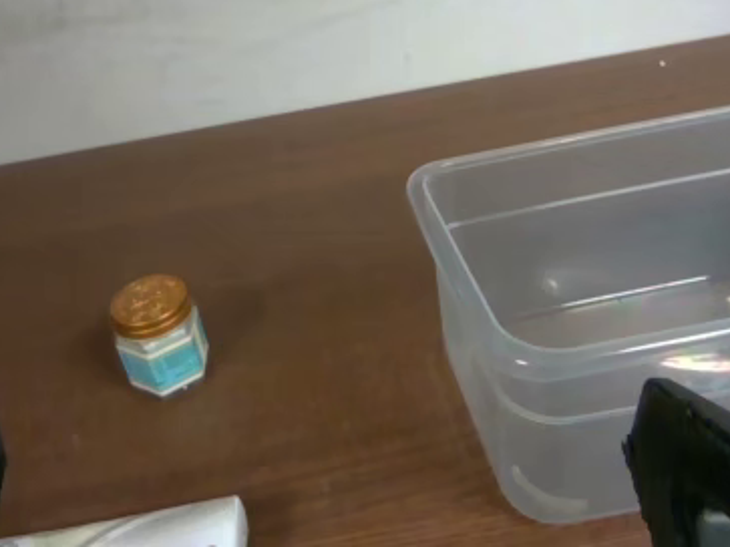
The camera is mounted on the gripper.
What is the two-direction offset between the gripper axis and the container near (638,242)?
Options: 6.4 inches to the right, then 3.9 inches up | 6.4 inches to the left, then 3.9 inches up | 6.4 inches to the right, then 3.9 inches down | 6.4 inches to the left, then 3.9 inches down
6.4 inches to the right, then 3.9 inches down

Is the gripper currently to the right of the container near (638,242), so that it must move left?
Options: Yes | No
No

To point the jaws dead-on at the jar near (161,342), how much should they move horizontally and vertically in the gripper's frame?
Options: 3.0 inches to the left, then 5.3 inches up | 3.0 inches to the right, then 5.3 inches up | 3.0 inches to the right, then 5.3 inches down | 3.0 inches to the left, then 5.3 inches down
3.0 inches to the left, then 5.3 inches down

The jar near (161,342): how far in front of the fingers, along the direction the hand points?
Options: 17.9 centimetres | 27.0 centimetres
17.9 centimetres

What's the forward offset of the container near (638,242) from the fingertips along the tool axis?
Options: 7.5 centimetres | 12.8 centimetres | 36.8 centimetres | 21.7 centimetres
21.7 centimetres

